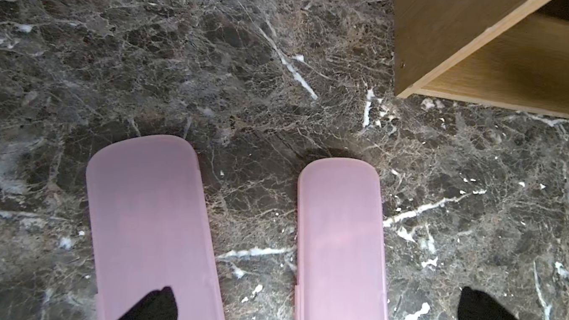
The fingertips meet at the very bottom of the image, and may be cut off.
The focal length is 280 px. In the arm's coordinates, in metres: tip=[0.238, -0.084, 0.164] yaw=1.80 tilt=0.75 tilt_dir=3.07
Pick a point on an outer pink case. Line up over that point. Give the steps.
Outer pink case: at (342, 313)
Spot straight below the gripper: (275, 251)
Error right in the image ~ 0.054 m
Error up in the image ~ -0.043 m
Image right, in the arm's axes = (cos(yaw), sin(yaw)) = (cos(1.80), sin(1.80)) = (-0.227, 0.974)
Image up, in the arm's axes = (-sin(yaw), cos(yaw)) = (-0.974, -0.227)
Move = error right * image right + error up * image up = 0.054 * (-0.227, 0.974) + (-0.043) * (-0.974, -0.227) = (0.030, 0.062) m
New position = tip + move = (0.238, -0.084) + (0.030, 0.062) = (0.268, -0.022) m
Distance to move = sqrt(0.030**2 + 0.062**2) = 0.069 m
Lined up already (within 0.02 m)? 0.069 >= 0.02, so no
